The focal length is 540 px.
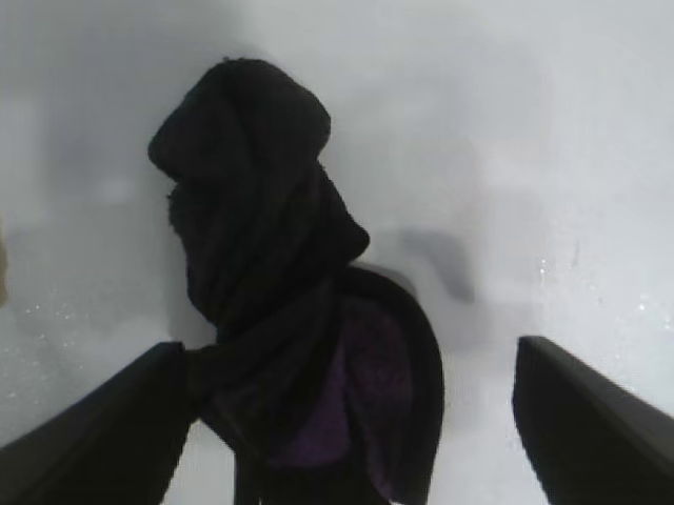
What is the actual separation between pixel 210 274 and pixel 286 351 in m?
0.027

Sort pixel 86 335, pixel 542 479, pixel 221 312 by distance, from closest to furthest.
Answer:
pixel 542 479 → pixel 221 312 → pixel 86 335

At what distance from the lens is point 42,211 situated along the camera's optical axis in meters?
0.168

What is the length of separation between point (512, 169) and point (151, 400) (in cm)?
11.2

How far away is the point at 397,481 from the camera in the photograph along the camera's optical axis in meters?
0.136

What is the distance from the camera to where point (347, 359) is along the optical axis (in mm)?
141

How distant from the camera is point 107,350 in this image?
16.8 centimetres

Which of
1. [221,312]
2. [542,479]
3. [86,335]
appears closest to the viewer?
[542,479]

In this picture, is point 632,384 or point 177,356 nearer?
point 177,356

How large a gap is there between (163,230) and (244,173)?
0.049 m

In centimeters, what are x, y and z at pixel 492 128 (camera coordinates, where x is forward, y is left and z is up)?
(15.6, -4.4, 3.2)

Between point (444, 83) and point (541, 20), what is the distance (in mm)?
32

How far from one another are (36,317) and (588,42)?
0.183 metres

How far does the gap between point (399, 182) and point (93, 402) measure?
9.9 centimetres

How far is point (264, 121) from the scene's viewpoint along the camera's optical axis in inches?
5.26

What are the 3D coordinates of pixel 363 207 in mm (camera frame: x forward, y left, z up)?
(159, -7, 10)

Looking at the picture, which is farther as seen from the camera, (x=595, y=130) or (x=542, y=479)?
(x=595, y=130)

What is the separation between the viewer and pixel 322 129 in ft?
0.461

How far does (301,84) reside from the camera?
0.522 ft

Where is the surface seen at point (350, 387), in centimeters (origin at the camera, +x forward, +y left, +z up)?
(13.8, -0.2, -3.8)

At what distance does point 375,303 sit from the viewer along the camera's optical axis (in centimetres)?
15.0

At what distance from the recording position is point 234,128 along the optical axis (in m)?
0.134
